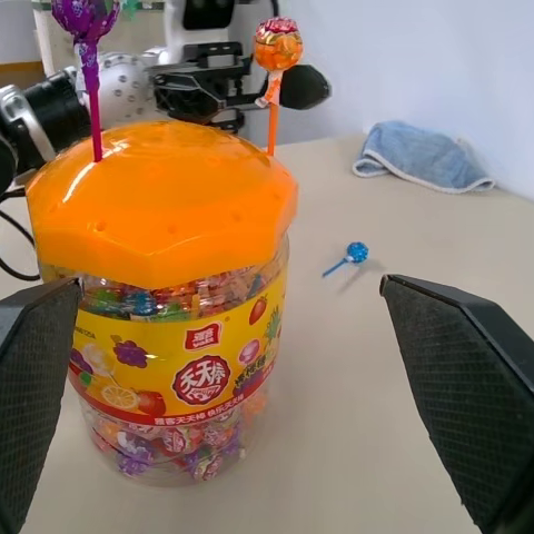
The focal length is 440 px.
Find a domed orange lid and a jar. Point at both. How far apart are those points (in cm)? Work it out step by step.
Domed orange lid: pixel (184, 203), depth ≈ 19.1 cm
Jar: pixel (169, 228), depth ≈ 18.5 cm
Difference across the image ≈ 1.3 cm
Depth difference = 19.1 - 18.5 = 0.6 cm
Total distance = √(difference across the image² + depth difference²) = √(1.3² + 0.6²) = 1.4 cm
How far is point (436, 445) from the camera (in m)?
0.080
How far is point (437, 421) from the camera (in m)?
0.080
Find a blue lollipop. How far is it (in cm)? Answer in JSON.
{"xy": [357, 250], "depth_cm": 50.9}
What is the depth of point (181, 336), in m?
0.214
